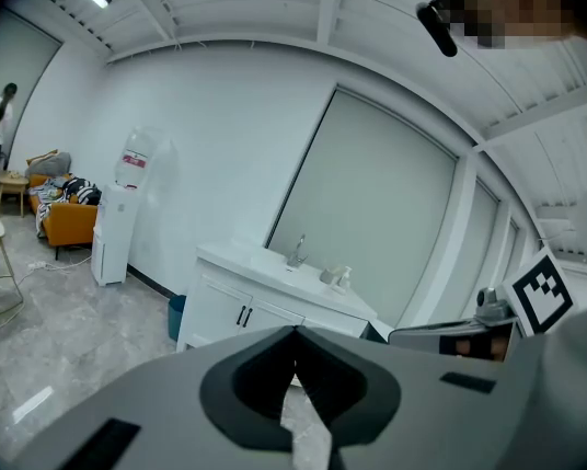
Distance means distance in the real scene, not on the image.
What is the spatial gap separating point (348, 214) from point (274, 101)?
3.856ft

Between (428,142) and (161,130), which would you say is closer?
(161,130)

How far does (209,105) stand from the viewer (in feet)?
4.001

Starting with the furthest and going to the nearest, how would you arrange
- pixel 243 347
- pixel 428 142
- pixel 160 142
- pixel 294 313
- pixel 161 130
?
pixel 428 142 → pixel 160 142 → pixel 161 130 → pixel 294 313 → pixel 243 347

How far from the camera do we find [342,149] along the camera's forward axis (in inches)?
54.63

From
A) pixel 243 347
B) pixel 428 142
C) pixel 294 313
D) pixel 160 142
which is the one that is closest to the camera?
pixel 243 347

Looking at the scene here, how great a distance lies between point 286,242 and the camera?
1.402 m

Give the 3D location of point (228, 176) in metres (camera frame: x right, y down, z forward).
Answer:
(-0.516, -0.469, 1.240)

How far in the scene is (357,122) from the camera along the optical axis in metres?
1.382

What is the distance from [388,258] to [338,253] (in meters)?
0.496

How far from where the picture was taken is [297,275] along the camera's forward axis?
112.7cm

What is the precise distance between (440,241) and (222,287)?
1.975 m

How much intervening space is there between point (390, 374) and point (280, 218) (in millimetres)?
1375

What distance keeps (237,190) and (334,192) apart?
2.650 ft

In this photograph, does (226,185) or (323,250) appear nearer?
(226,185)

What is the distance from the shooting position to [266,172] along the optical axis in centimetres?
123.9

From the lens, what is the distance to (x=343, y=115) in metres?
1.382

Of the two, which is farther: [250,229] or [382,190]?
[382,190]

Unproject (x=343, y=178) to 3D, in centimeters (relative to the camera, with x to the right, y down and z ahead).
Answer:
(43.5, -50.4, 139.3)

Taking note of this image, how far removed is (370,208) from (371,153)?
52.2 cm

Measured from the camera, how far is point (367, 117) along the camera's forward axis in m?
1.382

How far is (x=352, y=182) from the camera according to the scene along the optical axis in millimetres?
1394

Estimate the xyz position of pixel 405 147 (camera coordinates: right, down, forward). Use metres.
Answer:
(1.121, -0.899, 1.390)
